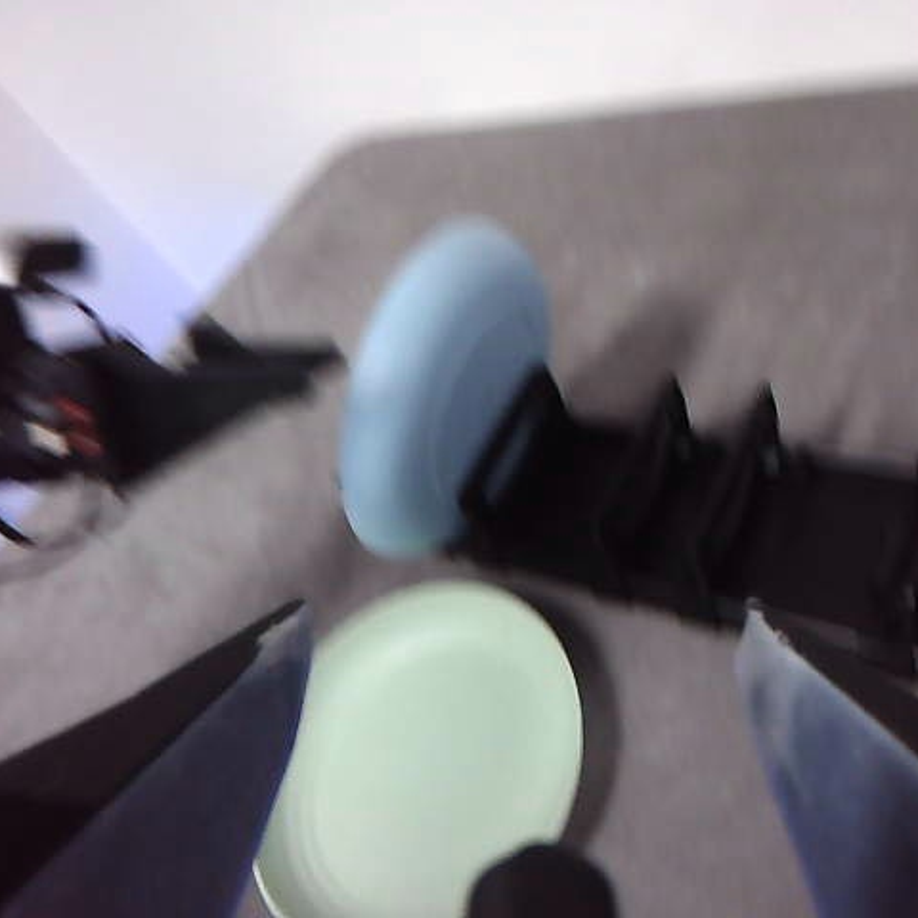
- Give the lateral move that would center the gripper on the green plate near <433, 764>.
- 5.2 cm to the left
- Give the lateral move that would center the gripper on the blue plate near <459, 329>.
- 3.3 cm to the left
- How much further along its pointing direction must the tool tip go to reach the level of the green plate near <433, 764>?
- 26.9 cm
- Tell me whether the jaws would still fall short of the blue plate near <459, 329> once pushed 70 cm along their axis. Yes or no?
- no
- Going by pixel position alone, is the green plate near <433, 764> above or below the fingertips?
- below
